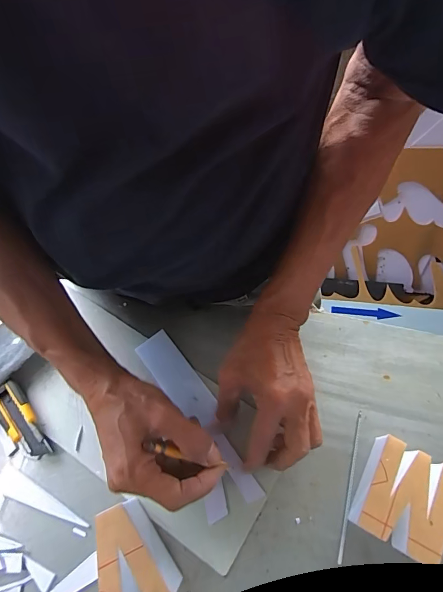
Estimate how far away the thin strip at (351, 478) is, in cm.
36.2
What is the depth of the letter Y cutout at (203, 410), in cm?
38.5
